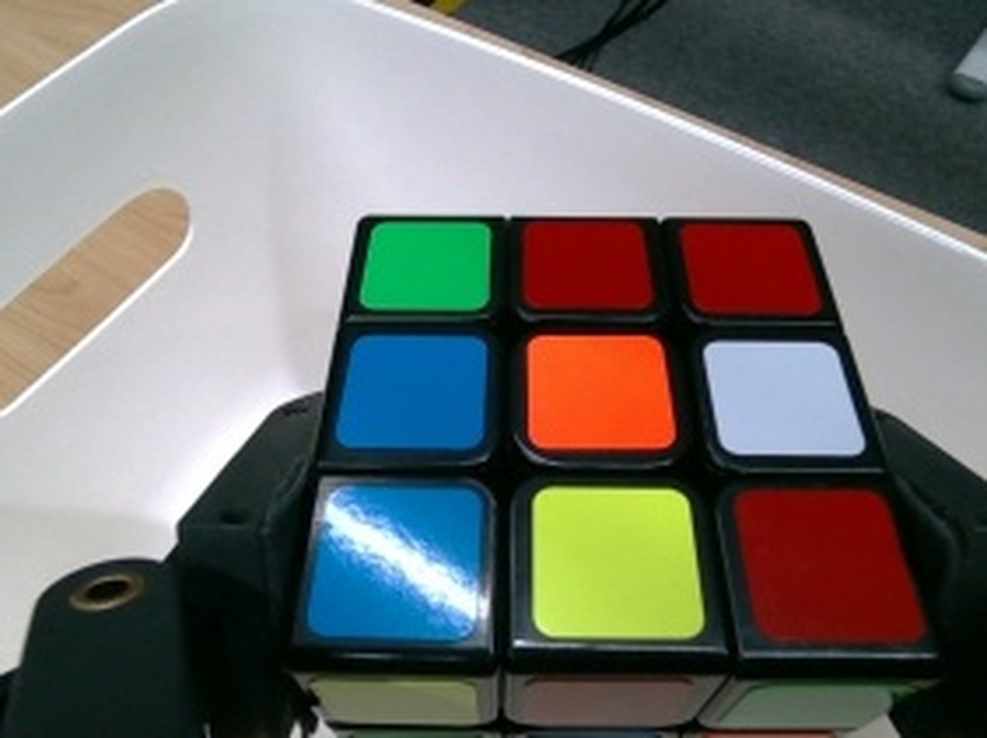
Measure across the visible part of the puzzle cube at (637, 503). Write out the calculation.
Physical size ≈ 6.2 cm
Edge pixels: (306, 503), (894, 503)
Size in the image = 894 − 306 = 588 px
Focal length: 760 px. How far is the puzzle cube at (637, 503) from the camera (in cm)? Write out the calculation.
Distance from the camera = focal length × physical size ÷ size in the image = 760 × 6.2 ÷ 588 = 8.0 cm
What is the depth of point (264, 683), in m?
0.076
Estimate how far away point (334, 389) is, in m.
0.088
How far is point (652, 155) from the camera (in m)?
0.164
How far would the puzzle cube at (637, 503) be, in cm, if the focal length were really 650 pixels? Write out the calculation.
Distance from the camera = focal length × physical size ÷ size in the image = 650 × 6.2 ÷ 588 = 6.9 cm
